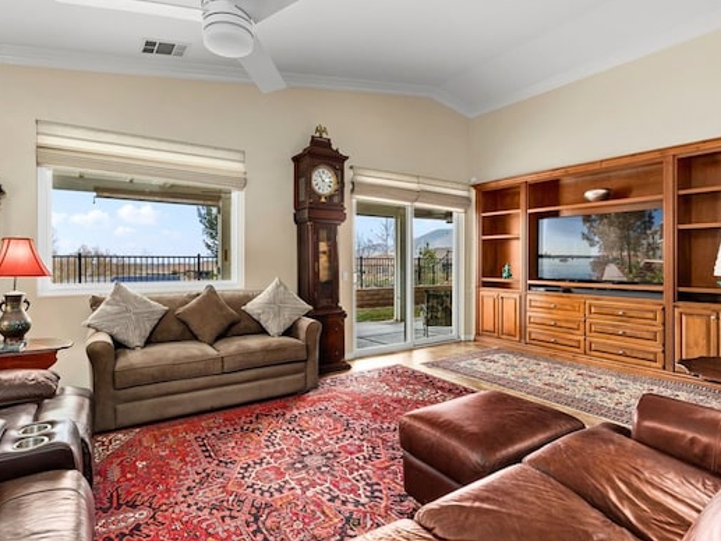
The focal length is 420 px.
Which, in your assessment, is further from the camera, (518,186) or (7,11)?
(518,186)

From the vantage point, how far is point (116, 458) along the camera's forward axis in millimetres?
2443

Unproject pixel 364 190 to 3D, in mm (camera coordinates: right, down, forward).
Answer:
(40, -999, 5181)

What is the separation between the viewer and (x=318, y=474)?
2318 millimetres

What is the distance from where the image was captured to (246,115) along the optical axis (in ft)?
14.4

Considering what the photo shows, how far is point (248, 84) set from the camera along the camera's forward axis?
14.4 ft

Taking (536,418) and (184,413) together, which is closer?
(536,418)

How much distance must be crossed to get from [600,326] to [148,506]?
474cm

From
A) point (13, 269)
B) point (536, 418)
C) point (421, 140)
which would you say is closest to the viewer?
point (536, 418)

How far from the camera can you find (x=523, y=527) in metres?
1.23

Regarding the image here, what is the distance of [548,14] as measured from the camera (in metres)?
3.96

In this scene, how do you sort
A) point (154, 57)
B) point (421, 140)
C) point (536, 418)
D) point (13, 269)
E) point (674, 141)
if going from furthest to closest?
point (421, 140) → point (674, 141) → point (154, 57) → point (13, 269) → point (536, 418)

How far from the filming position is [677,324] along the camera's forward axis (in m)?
4.31

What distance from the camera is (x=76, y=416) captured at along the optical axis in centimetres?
203

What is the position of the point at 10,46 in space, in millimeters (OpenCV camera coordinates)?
(-2853, -1822, 3213)

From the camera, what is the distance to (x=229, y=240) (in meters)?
4.49

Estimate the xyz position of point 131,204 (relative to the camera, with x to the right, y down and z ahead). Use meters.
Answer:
(-2.27, -0.66, 3.99)

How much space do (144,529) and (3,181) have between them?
3091 mm

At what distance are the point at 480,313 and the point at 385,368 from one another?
2204mm

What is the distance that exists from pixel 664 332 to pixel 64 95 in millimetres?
6105

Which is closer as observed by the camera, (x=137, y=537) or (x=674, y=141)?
(x=137, y=537)

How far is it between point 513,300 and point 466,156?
2258 mm

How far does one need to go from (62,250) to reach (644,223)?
587cm
